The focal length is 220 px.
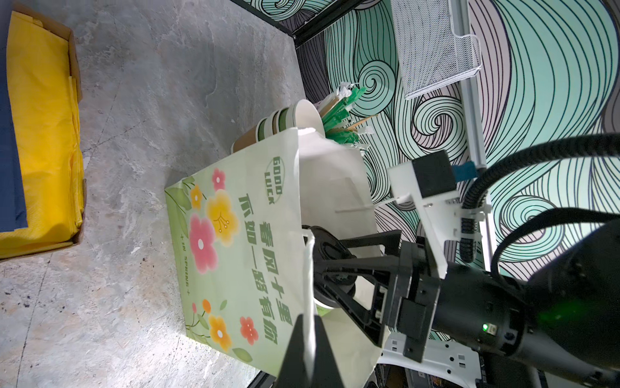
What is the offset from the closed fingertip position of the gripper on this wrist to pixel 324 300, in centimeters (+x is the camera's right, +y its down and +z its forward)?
(1.9, 3.9, 11.5)

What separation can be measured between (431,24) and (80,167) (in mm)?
663

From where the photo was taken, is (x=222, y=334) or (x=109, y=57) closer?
(x=222, y=334)

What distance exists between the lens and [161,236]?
313 millimetres

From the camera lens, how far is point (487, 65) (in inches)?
20.17

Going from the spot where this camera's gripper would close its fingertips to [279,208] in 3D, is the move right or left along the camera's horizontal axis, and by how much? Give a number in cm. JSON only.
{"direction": "left", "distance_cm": 2.0}

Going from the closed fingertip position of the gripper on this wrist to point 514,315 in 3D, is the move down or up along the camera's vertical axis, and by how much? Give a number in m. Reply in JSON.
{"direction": "down", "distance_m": 0.024}

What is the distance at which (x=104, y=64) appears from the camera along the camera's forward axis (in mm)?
286

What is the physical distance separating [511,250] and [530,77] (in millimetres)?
384

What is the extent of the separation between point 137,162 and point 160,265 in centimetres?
13.9

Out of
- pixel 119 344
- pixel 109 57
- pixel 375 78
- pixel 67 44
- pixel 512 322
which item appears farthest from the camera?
pixel 375 78

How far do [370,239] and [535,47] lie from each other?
0.595m

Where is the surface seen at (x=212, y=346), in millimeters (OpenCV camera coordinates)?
(-119, 175, 277)

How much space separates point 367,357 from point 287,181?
20.1cm

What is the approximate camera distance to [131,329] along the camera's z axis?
10.73 inches

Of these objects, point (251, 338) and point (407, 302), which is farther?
point (251, 338)

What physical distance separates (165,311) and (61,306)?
0.346 ft

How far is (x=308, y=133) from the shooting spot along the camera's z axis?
6.89 inches

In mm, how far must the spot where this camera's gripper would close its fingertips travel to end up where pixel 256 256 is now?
122

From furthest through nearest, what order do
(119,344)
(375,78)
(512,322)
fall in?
(375,78)
(119,344)
(512,322)

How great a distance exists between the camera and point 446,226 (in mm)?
180

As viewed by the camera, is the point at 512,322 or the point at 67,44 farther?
the point at 67,44

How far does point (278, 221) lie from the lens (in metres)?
0.181

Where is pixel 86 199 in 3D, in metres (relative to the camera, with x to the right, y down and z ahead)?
(-0.255, 0.000, 0.252)

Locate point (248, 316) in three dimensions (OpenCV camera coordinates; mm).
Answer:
(-60, 114, 227)

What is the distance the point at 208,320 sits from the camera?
10.94 inches

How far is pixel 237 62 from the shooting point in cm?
47.4
